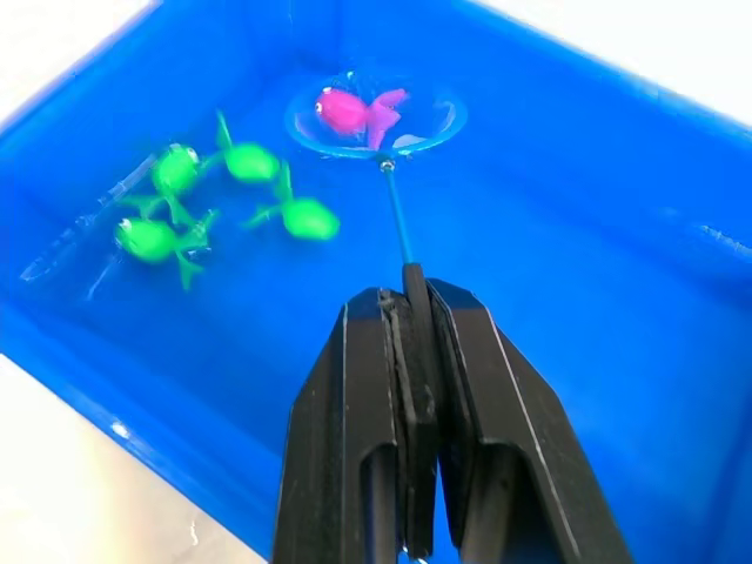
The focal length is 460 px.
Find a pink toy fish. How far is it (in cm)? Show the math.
Location: (341, 108)
Opposite edges: (324, 88), (395, 123)
Apparent size = sqrt((395 - 324)**2 + (123 - 88)**2) = 79 px
Real size ~ 3.6 cm
Depth = focal length * real size / apparent size = 460 * 3.6 / 79 = 21.0 cm
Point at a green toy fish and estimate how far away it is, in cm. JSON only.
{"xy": [153, 241], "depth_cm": 19.3}
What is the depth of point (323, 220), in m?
0.197
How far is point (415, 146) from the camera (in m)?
0.206
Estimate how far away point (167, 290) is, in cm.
20.0
